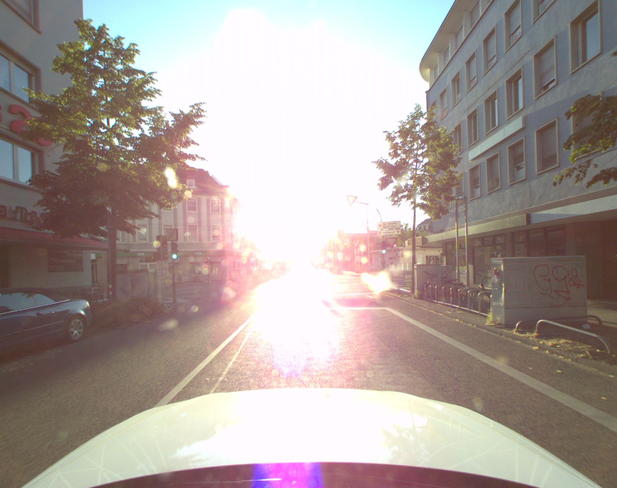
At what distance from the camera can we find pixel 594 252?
11938 millimetres

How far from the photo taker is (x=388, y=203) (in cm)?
1585

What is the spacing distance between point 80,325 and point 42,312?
3.99 ft

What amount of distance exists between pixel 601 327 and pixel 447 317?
335cm

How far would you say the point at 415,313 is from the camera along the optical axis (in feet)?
34.0

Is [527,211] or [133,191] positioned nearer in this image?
[133,191]

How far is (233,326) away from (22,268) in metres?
8.75

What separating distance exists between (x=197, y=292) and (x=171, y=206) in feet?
39.6

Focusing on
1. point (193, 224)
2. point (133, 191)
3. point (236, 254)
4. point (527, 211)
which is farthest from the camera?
point (236, 254)

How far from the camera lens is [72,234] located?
35.0 ft

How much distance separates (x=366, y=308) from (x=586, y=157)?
7287 millimetres

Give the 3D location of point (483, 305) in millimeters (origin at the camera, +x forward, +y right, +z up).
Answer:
(10000, 5320, -1856)

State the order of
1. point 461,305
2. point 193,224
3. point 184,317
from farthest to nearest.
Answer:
point 193,224 → point 461,305 → point 184,317

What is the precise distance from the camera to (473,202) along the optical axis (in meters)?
19.0

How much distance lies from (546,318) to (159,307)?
11.5 meters

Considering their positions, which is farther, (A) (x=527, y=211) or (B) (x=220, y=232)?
(B) (x=220, y=232)

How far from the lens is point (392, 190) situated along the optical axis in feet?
53.7

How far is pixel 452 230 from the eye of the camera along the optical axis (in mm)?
17851

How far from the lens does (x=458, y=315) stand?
950cm

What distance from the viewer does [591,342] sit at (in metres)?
5.79

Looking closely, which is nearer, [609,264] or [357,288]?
[609,264]

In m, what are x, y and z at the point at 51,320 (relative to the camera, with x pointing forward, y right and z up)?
(6.72, -5.51, -1.62)

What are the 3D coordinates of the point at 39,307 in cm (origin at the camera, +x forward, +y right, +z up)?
(655, -561, -130)
